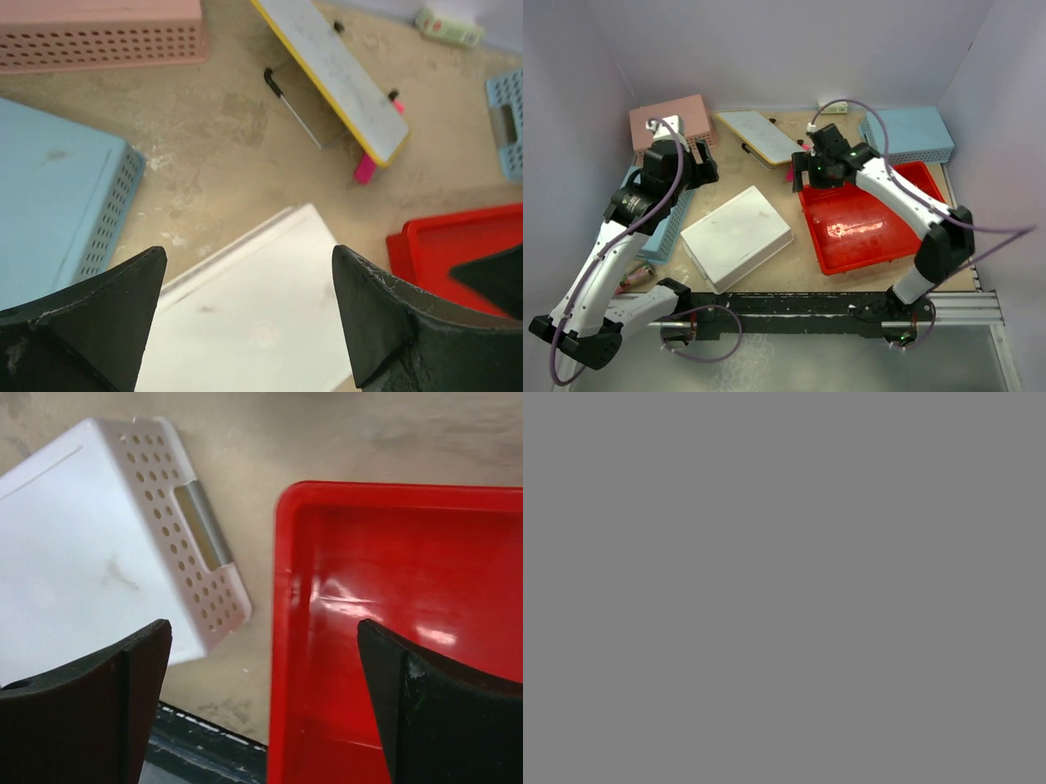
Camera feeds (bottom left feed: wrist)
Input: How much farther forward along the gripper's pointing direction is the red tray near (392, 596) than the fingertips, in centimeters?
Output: 9.1 centimeters
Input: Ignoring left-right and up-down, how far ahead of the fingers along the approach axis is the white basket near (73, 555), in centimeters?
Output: 10.0 centimeters
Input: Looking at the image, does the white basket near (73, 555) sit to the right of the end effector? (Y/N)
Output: N
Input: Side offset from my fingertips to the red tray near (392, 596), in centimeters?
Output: right by 11.1 centimeters
